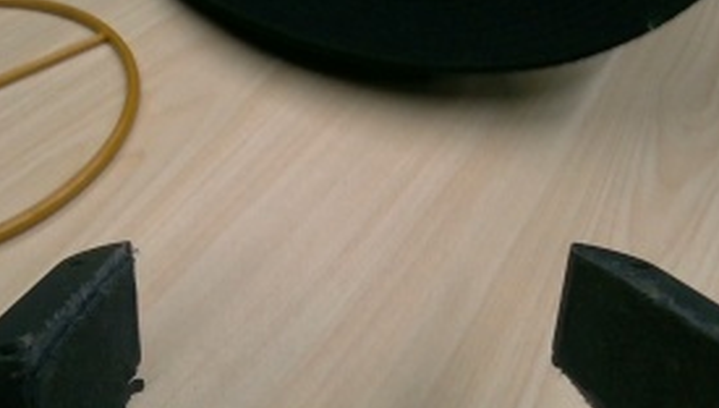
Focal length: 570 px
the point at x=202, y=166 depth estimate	0.21 metres
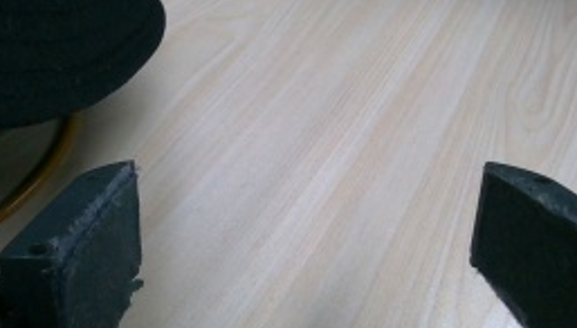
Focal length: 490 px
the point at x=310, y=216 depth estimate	0.20 metres
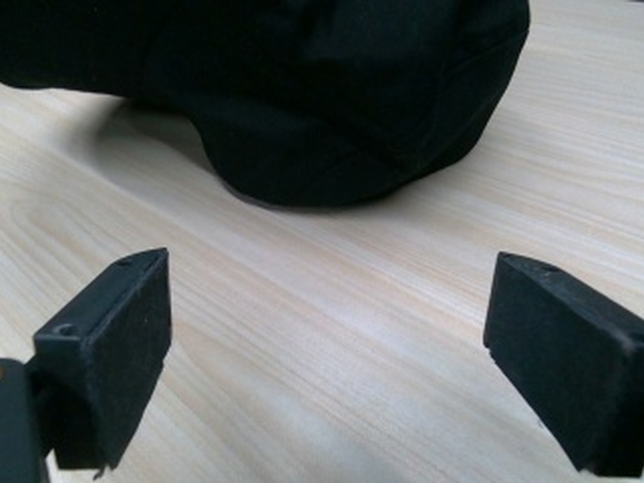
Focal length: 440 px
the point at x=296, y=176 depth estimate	0.20 metres
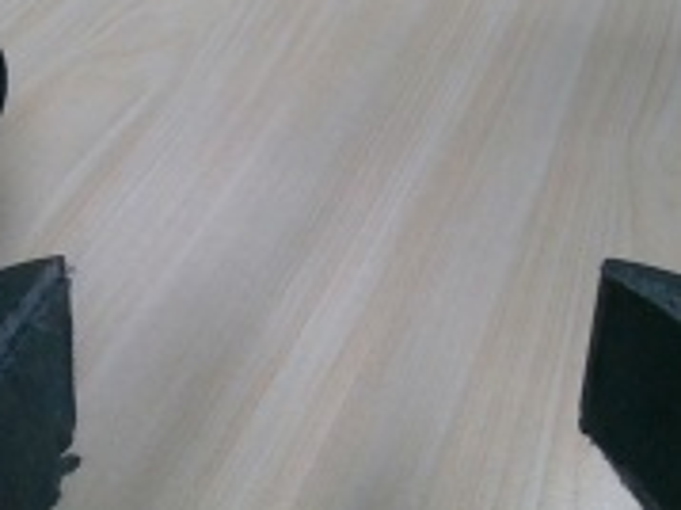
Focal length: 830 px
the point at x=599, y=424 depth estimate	0.11 metres
